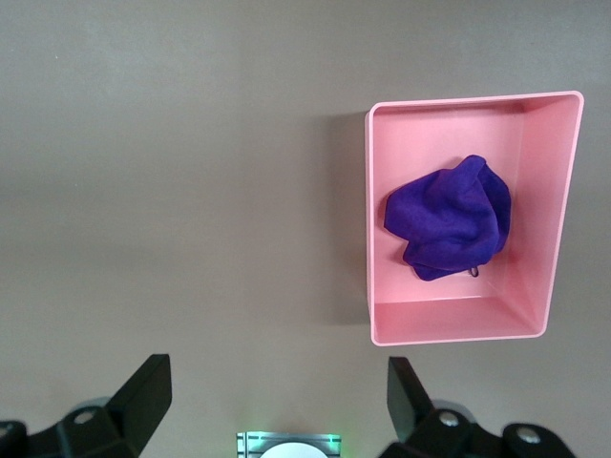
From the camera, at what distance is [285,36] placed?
47.9cm

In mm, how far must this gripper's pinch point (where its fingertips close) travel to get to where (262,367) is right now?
512

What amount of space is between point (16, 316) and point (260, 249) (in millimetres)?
427

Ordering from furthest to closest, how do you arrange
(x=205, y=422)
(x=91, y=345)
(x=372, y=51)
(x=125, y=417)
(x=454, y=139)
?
(x=205, y=422), (x=91, y=345), (x=454, y=139), (x=372, y=51), (x=125, y=417)

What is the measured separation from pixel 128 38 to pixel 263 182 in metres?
0.257

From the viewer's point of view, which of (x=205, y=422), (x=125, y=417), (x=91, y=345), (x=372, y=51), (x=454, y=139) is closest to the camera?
(x=125, y=417)

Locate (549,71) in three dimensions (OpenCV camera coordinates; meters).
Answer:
(0.323, -0.214, 0.489)

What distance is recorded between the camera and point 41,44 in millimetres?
482

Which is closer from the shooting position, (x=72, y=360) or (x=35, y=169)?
(x=35, y=169)

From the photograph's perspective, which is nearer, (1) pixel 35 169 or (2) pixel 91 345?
(1) pixel 35 169

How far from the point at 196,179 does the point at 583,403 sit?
770 millimetres

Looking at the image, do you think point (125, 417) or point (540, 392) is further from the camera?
point (540, 392)

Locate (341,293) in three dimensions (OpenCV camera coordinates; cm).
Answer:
(5.3, 10.1, 59.3)

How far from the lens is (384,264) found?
575mm

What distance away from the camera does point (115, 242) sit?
566 mm

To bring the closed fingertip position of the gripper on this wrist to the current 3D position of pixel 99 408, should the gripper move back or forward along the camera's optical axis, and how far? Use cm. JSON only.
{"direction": "back", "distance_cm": 5.5}

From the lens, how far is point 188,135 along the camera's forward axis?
0.516 m

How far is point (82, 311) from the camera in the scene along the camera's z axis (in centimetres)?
60.5

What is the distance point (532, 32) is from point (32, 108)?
67.9 centimetres

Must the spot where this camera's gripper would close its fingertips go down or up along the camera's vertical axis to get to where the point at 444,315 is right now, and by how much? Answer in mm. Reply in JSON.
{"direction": "down", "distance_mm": 69}

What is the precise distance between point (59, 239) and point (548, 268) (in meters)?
0.706

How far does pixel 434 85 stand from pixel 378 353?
43.0 centimetres

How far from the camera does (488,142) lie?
20.39 inches

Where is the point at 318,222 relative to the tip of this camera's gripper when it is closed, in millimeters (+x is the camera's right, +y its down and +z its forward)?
(27, -71, 393)

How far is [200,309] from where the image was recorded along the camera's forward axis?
603mm

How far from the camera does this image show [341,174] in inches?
21.02

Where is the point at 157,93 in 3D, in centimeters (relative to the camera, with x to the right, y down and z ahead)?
(-20.5, -18.6, 50.0)
